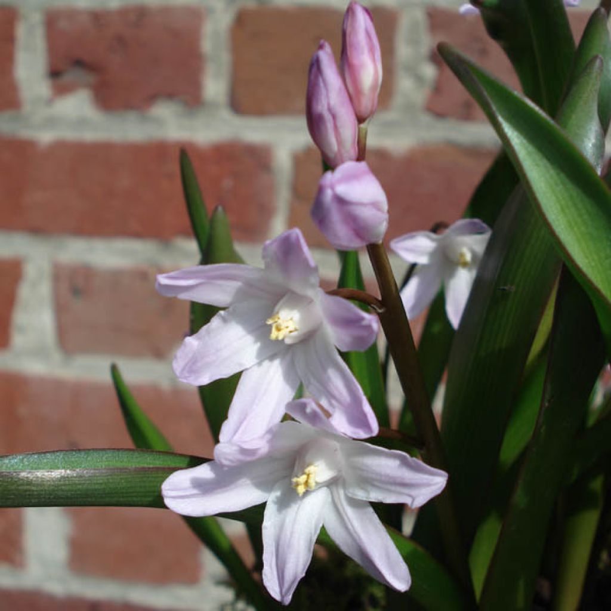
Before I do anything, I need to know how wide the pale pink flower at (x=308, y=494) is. 1.5 inches.
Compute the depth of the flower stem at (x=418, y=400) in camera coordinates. 6.4 inches.
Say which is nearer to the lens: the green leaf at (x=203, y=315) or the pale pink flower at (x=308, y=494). The pale pink flower.
